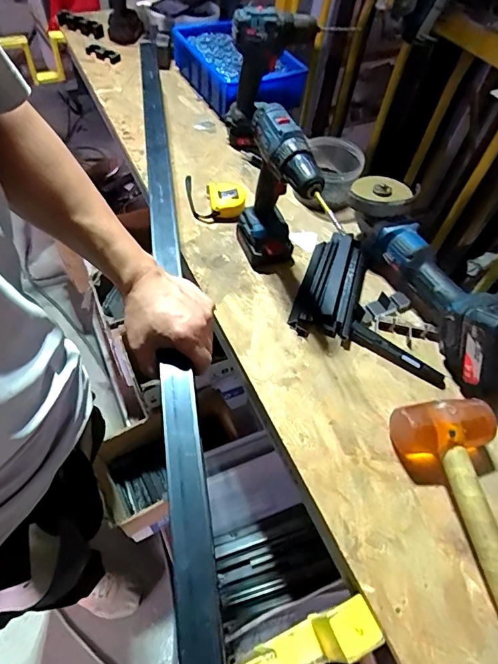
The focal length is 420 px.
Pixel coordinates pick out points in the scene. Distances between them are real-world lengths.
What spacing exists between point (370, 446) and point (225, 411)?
2.057ft

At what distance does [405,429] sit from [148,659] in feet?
3.474

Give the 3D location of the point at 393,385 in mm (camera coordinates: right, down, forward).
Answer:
(195, 72, 578)

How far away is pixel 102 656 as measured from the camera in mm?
1086

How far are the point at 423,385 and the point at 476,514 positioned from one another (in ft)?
0.565

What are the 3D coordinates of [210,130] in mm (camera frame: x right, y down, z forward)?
(-86, -441, 915)

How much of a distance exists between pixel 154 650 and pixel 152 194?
1.166 m

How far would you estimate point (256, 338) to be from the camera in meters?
0.600

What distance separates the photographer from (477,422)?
494mm

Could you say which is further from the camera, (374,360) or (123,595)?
(123,595)

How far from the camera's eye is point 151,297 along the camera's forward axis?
1.500 ft

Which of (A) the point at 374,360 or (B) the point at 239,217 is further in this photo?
(B) the point at 239,217

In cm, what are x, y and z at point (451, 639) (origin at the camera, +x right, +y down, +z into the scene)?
(19.8, 30.1, 41.9)

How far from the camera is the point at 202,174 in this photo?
82.0cm

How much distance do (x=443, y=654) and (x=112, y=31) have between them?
4.875ft

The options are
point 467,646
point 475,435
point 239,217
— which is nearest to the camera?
point 467,646

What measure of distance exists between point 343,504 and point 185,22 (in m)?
1.209

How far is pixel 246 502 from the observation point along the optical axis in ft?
2.804

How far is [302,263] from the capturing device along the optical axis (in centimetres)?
70.4

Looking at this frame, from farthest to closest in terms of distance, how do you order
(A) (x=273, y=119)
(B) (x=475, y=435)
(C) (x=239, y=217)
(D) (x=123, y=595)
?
(D) (x=123, y=595)
(C) (x=239, y=217)
(A) (x=273, y=119)
(B) (x=475, y=435)

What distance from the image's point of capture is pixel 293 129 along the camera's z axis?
0.529m

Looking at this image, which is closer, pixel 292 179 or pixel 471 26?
pixel 292 179

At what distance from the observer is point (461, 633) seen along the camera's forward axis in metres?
0.423
